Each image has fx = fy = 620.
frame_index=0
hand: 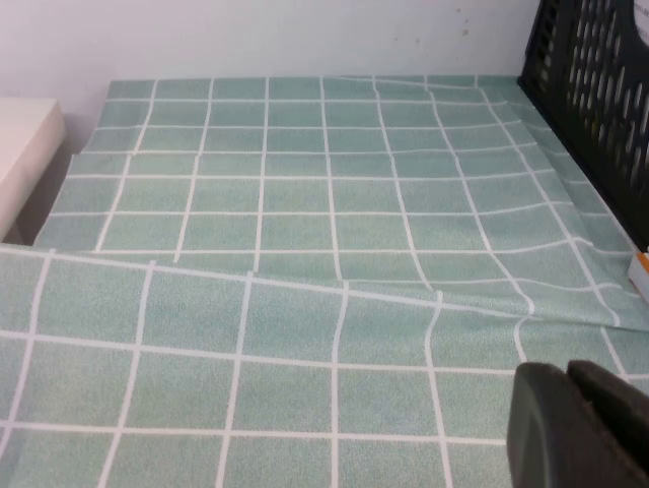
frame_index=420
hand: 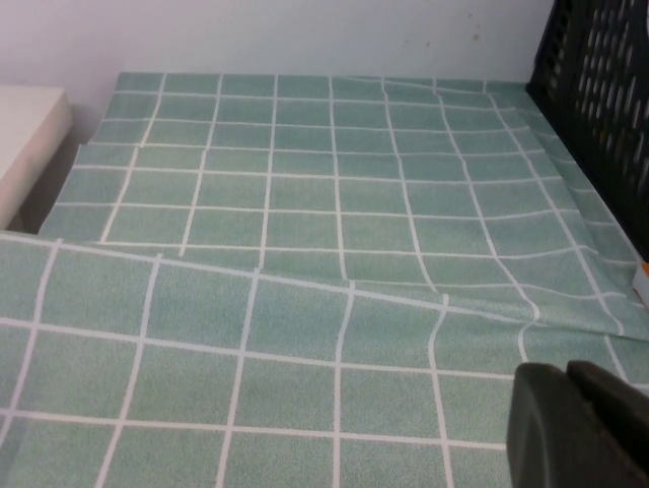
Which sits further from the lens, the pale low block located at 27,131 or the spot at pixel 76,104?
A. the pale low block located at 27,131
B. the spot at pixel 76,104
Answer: B
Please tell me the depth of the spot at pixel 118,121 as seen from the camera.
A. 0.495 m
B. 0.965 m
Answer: A
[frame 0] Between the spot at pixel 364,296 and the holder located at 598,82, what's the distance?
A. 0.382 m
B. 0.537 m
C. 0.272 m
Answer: C
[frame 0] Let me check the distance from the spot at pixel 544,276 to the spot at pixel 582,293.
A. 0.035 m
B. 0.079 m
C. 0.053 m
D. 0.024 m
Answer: D
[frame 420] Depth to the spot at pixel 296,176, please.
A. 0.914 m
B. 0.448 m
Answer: B
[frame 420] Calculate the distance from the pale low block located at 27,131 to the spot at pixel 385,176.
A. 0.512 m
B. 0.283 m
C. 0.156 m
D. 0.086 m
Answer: B
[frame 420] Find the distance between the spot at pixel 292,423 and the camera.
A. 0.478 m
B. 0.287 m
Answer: B
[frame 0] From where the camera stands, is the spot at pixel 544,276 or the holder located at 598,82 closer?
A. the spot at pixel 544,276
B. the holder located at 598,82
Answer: A
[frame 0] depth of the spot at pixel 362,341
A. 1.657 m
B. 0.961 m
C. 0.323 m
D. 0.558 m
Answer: C
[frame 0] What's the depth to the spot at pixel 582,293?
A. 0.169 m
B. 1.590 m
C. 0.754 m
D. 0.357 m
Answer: D
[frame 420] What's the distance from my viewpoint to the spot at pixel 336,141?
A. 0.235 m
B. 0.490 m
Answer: B
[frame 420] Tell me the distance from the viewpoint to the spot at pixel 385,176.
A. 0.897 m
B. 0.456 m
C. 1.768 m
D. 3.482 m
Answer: B
